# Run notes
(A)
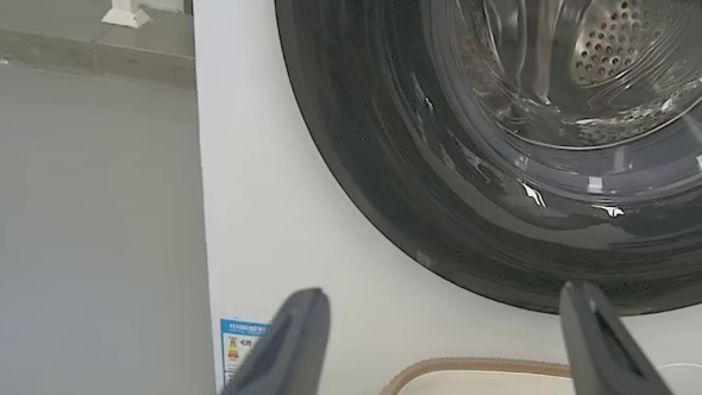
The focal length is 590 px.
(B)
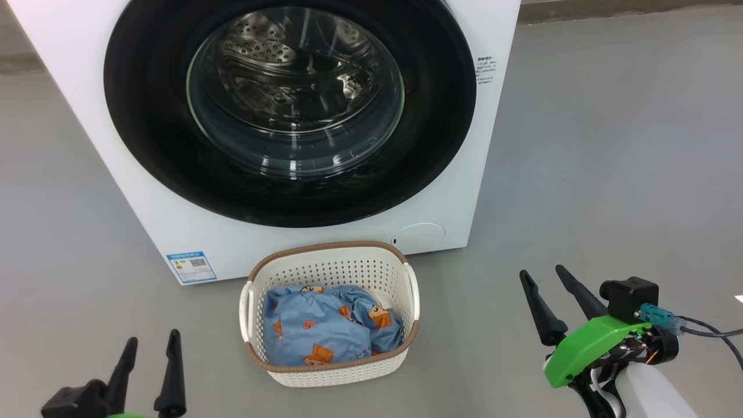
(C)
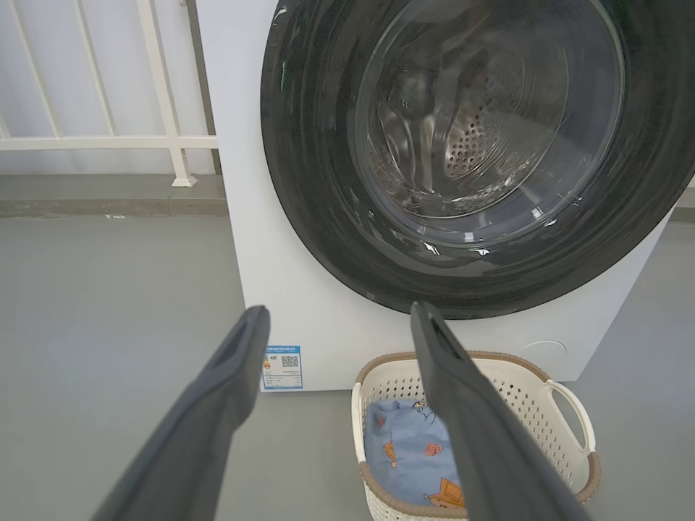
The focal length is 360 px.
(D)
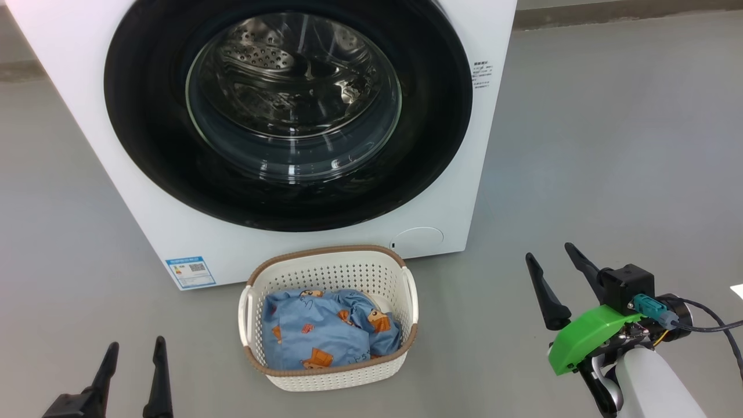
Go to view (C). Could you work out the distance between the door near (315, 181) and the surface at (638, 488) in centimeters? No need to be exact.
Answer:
63 cm
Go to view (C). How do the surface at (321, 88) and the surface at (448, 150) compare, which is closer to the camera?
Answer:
The surface at (321, 88)
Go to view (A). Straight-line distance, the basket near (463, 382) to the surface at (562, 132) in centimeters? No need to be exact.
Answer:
25 cm
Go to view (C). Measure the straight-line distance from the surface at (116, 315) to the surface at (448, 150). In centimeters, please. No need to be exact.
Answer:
76 cm
